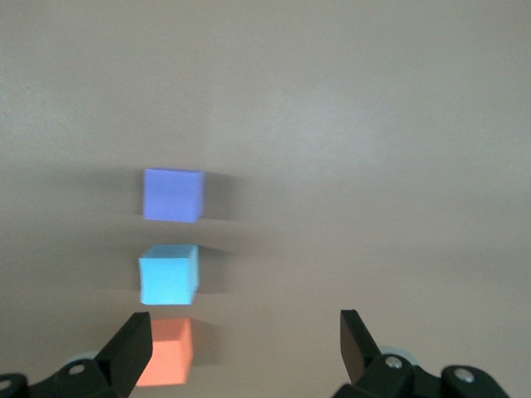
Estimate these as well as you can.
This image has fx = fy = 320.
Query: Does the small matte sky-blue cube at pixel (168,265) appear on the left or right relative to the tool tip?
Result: For the small matte sky-blue cube at pixel (168,265), it's left.
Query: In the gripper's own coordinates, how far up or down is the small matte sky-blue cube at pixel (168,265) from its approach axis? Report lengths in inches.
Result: In the tool frame, the vertical correction needed to align with the small matte sky-blue cube at pixel (168,265) is 1.7 inches down.
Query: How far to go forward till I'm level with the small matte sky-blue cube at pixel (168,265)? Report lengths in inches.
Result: 8.5 inches along the approach axis.
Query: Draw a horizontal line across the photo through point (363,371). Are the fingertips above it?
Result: Yes.
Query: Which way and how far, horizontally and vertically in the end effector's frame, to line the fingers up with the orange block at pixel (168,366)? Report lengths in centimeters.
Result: The in-plane displacement from the gripper axis to the orange block at pixel (168,366) amounts to 11.3 centimeters to the left and 18.1 centimeters down.
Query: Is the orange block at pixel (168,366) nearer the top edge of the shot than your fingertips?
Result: No.
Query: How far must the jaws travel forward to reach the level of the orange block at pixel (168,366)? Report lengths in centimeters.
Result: Looks like 22.6 centimeters.
